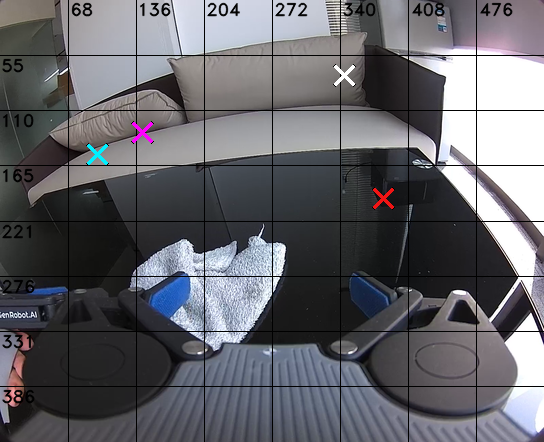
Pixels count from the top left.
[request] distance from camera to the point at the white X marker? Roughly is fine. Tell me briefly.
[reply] Depth: 971 millimetres.
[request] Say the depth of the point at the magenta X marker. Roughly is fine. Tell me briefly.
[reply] 1203 millimetres or so.
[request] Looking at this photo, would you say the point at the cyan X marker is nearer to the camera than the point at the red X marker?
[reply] No.
